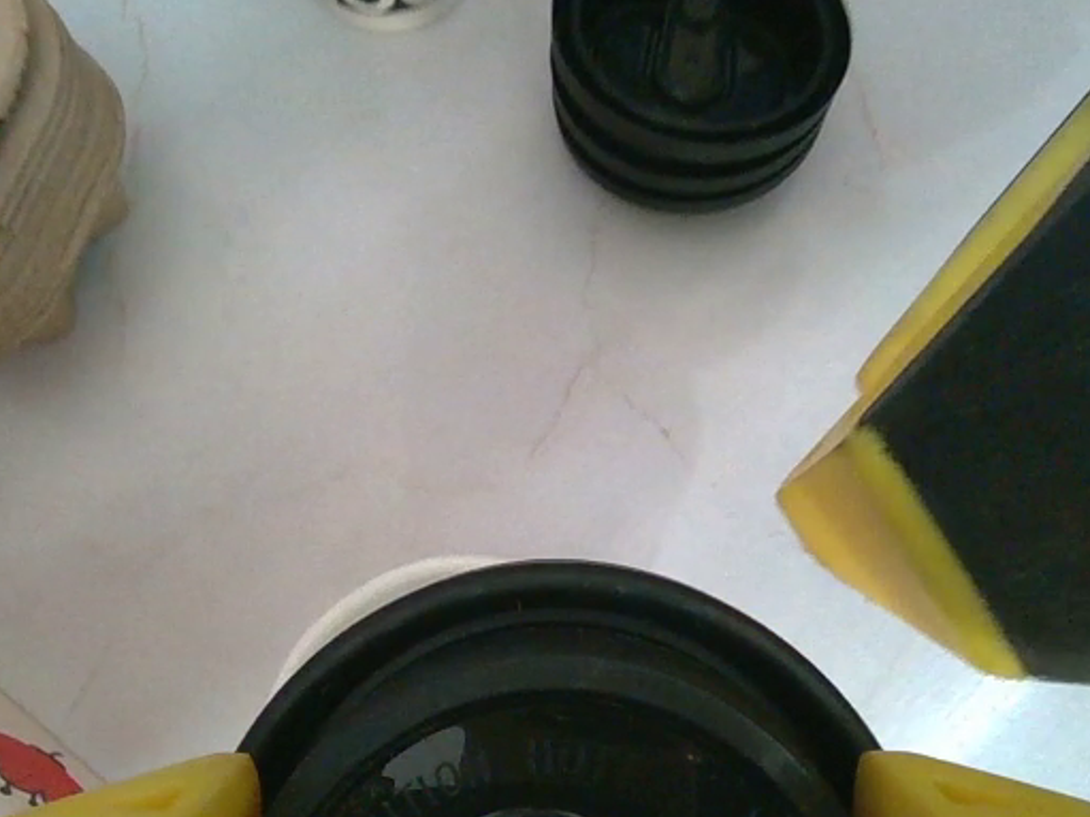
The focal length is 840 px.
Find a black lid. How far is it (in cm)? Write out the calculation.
Location: (694, 82)
Endpoints: (555, 92), (835, 92)
Span in the image = 835 − 555 = 280 px
True span ≈ 8.3 cm
Depth = focal length × true span / span in the image = 840 × 8.3 / 280 = 24.9 cm
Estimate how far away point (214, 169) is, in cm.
29.2
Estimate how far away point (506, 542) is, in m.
0.269
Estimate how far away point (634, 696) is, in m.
0.081
